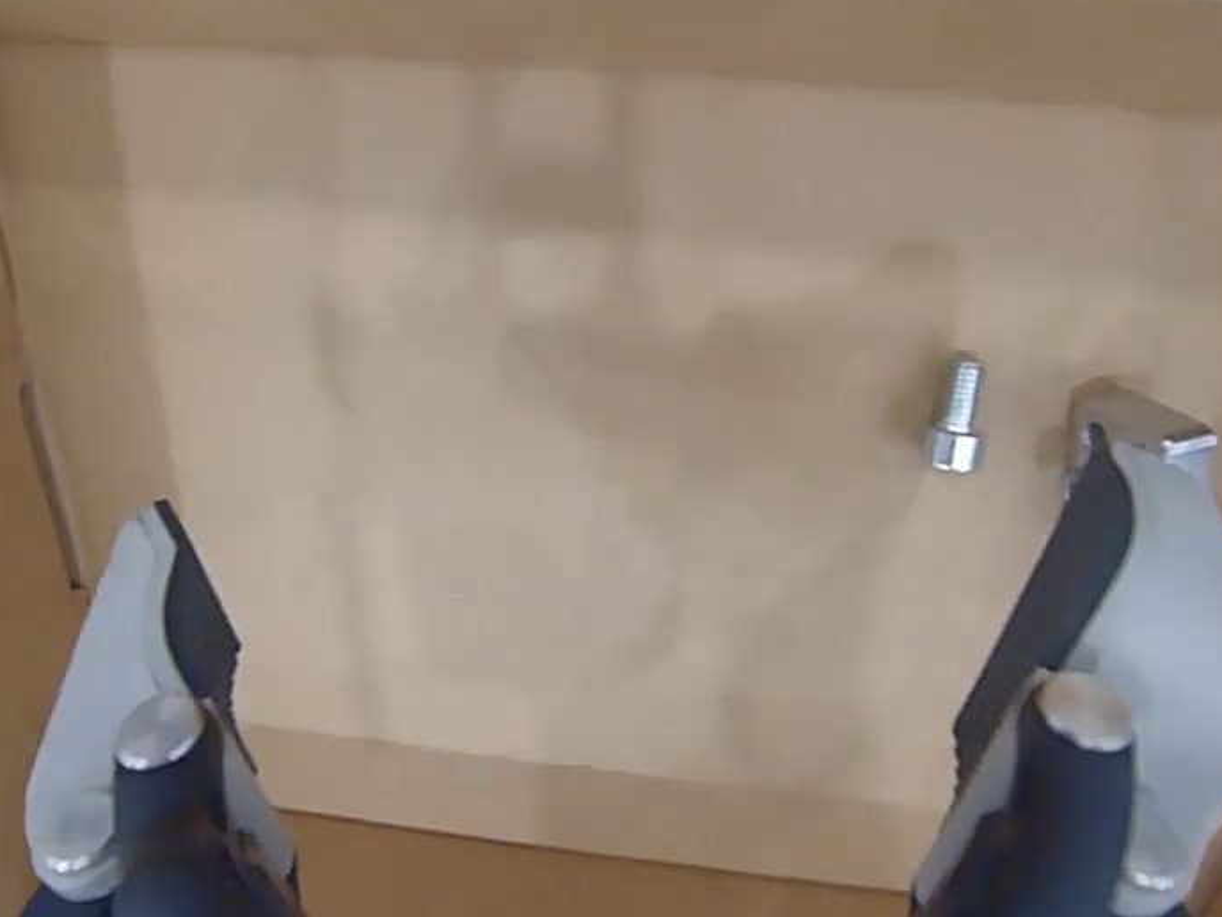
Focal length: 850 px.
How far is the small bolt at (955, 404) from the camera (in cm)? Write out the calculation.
Real span ≈ 2.3 cm
Opposite edges: (953, 473), (958, 354)
Span in pixels = √((958 - 953)² + (473 - 354)²) = 119 px
Depth = focal length · real span / span in pixels = 850 · 2.3 / 119 = 16.4 cm
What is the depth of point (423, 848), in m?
0.23
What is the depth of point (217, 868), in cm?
7.1
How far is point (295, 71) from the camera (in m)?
0.15
